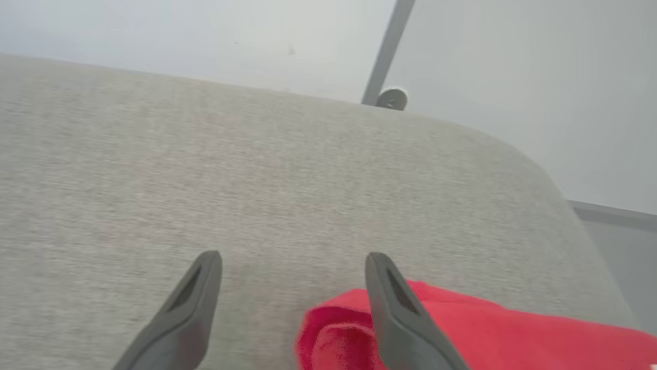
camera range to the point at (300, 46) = 453 millimetres.
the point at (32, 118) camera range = 218 millimetres.
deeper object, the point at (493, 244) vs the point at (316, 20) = The point at (316, 20).
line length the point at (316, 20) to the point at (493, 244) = 318 millimetres.
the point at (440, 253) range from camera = 235 millimetres.
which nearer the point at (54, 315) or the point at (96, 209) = The point at (54, 315).
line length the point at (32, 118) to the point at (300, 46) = 309 millimetres.
